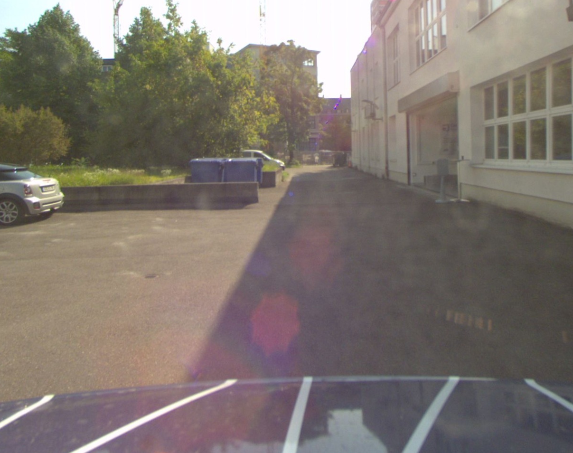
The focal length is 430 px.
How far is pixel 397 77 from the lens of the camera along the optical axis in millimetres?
20853

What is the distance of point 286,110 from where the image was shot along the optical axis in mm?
46658

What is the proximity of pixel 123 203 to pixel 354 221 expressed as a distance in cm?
658

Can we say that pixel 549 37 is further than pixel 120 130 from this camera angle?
No

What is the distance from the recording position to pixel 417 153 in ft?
60.1

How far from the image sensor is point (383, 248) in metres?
7.21

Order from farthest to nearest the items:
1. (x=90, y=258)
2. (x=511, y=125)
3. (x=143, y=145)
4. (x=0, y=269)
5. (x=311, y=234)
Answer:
(x=143, y=145) → (x=511, y=125) → (x=311, y=234) → (x=90, y=258) → (x=0, y=269)

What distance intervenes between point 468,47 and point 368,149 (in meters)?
17.7

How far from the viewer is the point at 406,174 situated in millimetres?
19118

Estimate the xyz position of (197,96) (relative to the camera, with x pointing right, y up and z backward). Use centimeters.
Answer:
(-411, 609, -1972)

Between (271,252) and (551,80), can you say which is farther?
(551,80)

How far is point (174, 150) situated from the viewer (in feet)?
67.7

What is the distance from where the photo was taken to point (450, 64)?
12339 mm

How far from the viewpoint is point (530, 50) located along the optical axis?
25.8ft

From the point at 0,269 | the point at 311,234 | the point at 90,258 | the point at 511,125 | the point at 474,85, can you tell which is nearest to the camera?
the point at 0,269

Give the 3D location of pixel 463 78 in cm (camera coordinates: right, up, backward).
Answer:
(501, 417, -1145)

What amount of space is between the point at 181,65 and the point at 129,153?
15.7 feet

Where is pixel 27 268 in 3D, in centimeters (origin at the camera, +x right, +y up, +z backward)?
(-390, -58, -696)

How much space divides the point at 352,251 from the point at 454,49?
831 cm

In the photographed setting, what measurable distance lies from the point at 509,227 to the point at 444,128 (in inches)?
433

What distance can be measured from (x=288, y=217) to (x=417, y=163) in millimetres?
9873

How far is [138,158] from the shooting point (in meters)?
20.5
